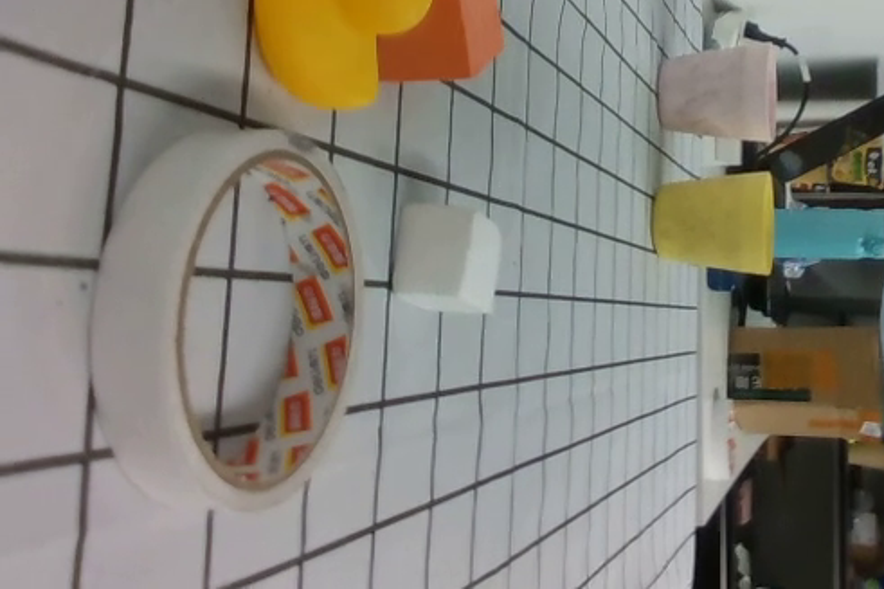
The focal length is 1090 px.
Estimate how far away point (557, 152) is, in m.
0.58
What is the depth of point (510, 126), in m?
0.51
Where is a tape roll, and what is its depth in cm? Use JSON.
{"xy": [150, 425], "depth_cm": 23.5}
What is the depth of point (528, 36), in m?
0.54
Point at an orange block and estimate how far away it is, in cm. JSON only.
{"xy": [458, 38], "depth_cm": 35.4}
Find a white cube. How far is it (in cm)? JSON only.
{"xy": [445, 245], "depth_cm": 38.0}
